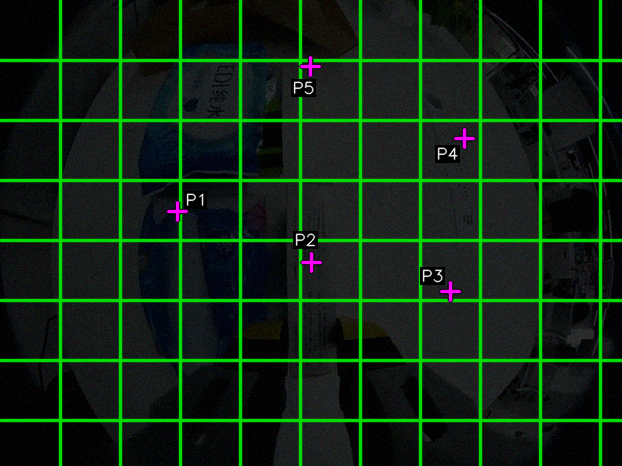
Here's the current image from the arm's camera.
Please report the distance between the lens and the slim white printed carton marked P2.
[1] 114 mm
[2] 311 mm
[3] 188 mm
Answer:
[1]
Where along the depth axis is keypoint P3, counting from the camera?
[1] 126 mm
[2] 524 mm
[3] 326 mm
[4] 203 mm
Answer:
[4]
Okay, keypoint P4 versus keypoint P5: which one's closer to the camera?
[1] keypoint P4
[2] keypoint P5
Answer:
[2]
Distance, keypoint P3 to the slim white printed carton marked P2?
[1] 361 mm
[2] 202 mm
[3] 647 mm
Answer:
[2]
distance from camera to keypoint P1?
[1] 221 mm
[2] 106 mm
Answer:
[2]
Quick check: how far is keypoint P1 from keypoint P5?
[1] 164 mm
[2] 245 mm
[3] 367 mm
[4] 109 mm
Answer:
[2]
